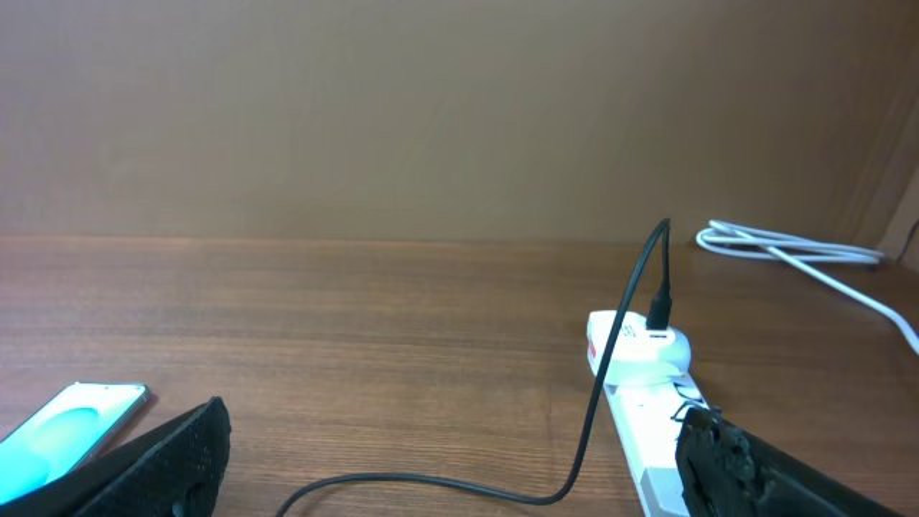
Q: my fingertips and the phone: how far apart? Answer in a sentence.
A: Distance is 365 millimeters.
